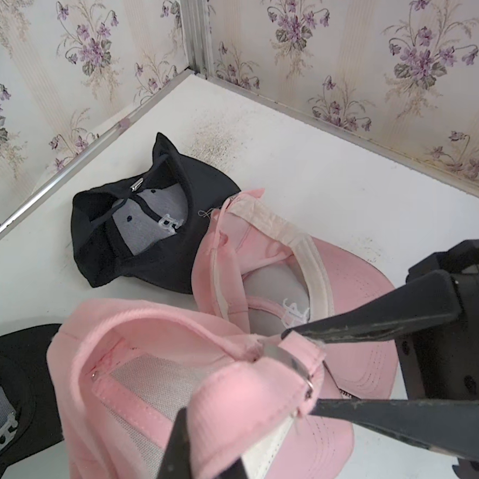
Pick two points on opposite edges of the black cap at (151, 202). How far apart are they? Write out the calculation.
Actual span ≈ 18.0 cm
Endpoints: (117, 276), (176, 150)
Span in pixels = sqrt((176 - 117)^2 + (276 - 150)^2) = 139 px
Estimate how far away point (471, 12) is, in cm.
45.6
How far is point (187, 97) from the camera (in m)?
0.715
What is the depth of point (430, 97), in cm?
55.3
